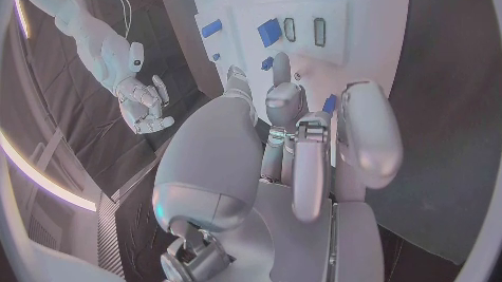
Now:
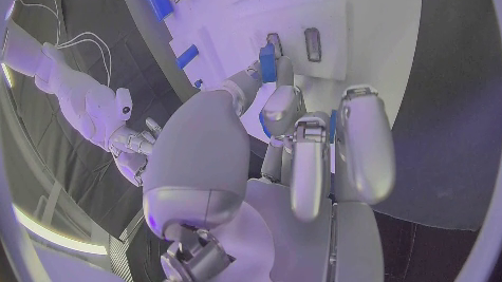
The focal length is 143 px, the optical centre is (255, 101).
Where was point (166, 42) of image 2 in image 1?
[191, 15]
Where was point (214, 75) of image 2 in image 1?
[232, 49]
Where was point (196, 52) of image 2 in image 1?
[219, 26]
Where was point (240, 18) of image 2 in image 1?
[264, 2]
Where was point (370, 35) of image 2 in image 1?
[365, 30]
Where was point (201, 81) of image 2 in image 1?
[218, 55]
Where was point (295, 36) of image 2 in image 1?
[306, 23]
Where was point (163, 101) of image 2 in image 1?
[174, 75]
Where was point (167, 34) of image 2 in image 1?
[193, 8]
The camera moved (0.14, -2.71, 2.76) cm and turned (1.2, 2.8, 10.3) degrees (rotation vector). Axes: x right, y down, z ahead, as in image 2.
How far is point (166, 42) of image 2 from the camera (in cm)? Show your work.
Same point in image 1: (191, 15)
Lens distortion: too large to triangulate
Depth by eye ≈ 34.2 cm
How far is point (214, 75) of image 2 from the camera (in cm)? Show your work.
Same point in image 1: (232, 49)
Lens distortion: too large to triangulate
Depth by eye ≈ 23.7 cm
